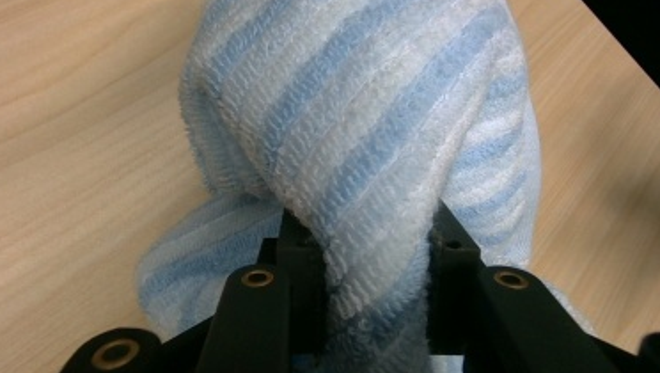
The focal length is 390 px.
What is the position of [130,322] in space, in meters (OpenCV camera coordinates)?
(-0.081, 0.055, 0.153)

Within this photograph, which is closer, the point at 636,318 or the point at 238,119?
the point at 238,119

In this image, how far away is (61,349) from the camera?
144 mm

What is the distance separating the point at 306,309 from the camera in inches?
3.20

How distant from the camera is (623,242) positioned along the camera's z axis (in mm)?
256

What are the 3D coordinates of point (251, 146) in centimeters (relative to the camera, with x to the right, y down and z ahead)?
(-1.9, -1.0, 9.2)

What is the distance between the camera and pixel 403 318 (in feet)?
0.261

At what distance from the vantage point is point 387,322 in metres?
0.080

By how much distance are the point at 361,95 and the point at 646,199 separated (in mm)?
294

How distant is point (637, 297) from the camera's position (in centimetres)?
24.6

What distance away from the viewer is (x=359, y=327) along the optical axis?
3.16 inches

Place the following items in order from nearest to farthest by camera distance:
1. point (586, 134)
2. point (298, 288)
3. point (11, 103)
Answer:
point (298, 288), point (11, 103), point (586, 134)

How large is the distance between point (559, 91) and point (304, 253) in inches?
10.94

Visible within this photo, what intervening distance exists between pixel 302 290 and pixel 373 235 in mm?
19

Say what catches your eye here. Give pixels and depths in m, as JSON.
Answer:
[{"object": "towel", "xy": [368, 114], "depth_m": 0.085}]

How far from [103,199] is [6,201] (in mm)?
35

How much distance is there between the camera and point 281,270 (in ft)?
0.248

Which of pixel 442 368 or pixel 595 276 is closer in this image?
pixel 442 368
